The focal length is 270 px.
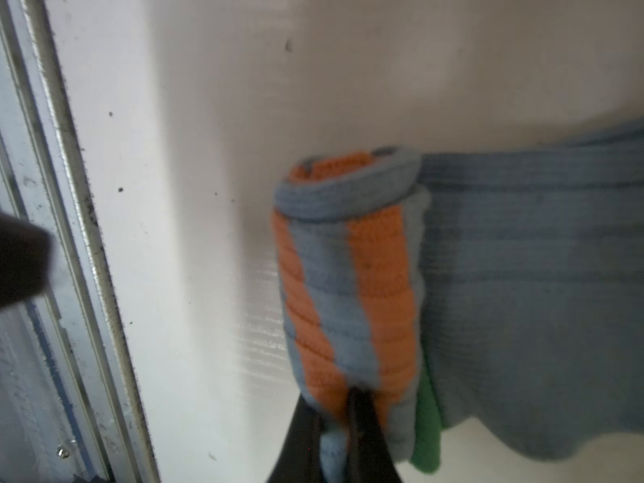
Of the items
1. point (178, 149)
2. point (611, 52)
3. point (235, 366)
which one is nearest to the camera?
point (611, 52)

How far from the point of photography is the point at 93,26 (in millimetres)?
101

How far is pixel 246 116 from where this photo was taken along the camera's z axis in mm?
92

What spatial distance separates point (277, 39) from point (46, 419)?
0.299 meters

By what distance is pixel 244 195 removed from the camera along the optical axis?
10.2 cm

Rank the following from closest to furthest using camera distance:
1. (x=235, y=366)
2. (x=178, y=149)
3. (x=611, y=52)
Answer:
1. (x=611, y=52)
2. (x=178, y=149)
3. (x=235, y=366)

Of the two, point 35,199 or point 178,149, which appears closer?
point 178,149

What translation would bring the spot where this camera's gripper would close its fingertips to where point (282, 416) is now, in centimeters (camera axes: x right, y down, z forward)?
(-2.2, 3.2, 4.1)

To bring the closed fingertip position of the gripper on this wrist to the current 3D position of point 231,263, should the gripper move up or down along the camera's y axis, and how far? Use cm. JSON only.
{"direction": "up", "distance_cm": 4.0}

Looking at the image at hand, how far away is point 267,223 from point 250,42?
0.055 metres

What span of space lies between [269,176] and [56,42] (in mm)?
100

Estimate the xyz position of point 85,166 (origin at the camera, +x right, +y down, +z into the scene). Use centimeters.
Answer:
(-10.5, -3.1, 12.5)

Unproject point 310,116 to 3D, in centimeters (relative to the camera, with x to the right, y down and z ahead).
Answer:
(-0.3, -3.7, 8.5)

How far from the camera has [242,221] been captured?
0.106 metres

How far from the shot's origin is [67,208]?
134 mm

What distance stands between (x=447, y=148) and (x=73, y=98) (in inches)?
5.78

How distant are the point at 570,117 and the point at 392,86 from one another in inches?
1.77

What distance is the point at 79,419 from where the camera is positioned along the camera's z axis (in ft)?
0.666

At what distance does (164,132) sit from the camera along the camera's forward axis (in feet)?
0.344

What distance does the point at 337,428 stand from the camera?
7.3 centimetres

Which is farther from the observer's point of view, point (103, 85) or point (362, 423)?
point (103, 85)

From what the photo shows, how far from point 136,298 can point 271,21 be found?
136mm

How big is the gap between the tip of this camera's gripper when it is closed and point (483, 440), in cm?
6.4

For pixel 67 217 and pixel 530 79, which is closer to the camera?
pixel 530 79

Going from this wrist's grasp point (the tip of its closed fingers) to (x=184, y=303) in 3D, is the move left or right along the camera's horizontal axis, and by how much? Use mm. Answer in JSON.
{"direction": "left", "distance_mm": 68}

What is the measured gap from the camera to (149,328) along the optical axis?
0.148 m

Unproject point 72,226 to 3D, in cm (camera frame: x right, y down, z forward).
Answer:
(-12.1, -0.7, 13.7)
